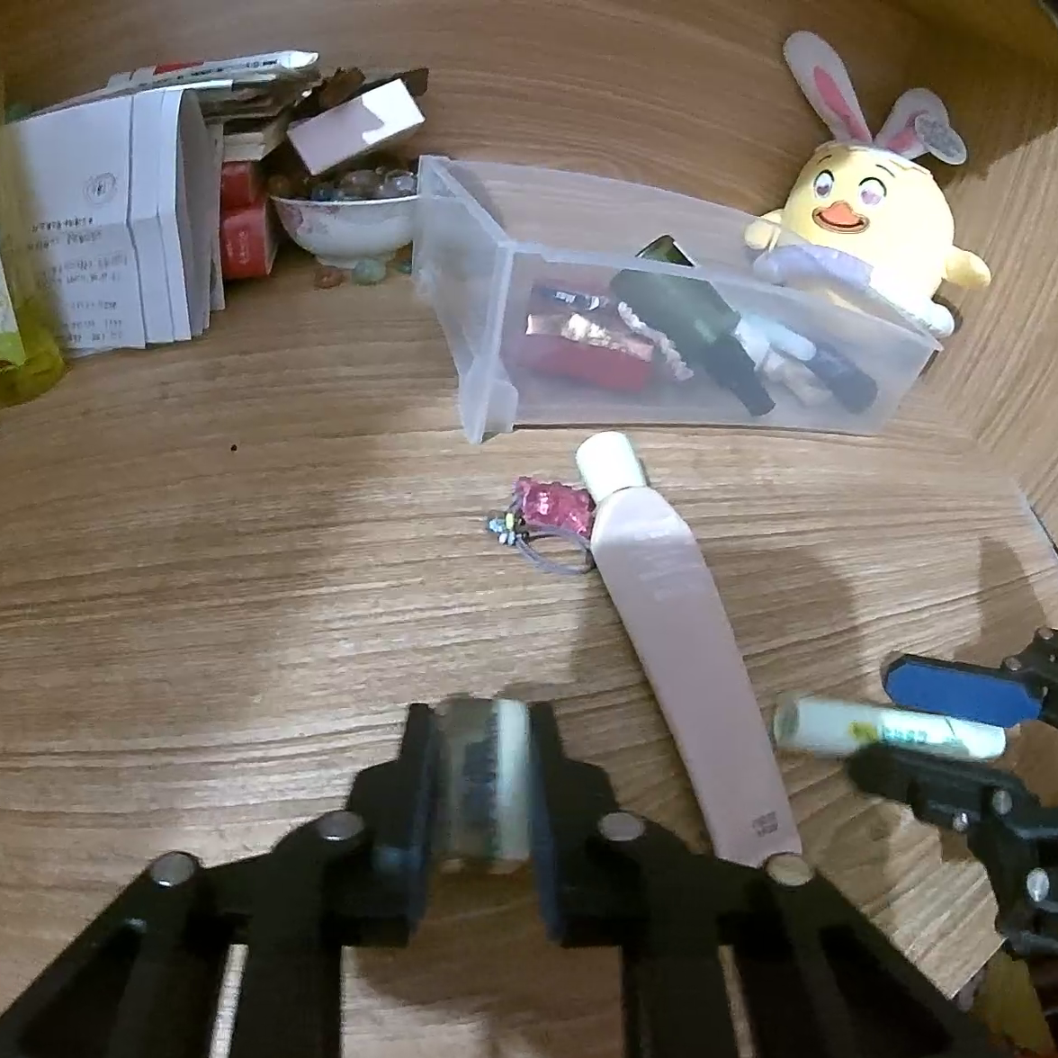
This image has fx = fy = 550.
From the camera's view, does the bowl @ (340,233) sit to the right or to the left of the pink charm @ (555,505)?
left
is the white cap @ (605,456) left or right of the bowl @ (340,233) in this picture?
right
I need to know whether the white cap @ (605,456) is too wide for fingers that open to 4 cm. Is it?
nope
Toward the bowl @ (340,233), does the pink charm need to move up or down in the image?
up
